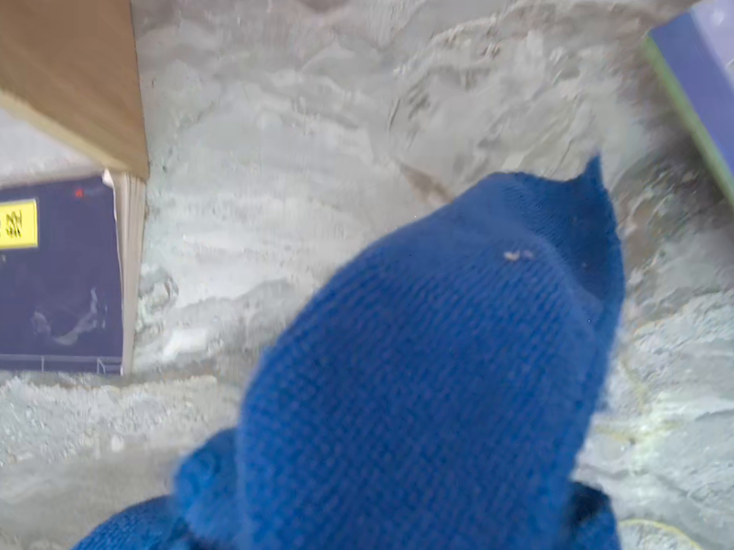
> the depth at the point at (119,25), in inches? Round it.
~16 in
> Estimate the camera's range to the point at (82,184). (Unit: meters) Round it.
~0.37 m
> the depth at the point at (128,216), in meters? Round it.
~0.36 m
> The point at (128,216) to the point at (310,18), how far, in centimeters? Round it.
~19 cm
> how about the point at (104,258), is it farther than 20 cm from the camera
yes
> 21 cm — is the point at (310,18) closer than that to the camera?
no
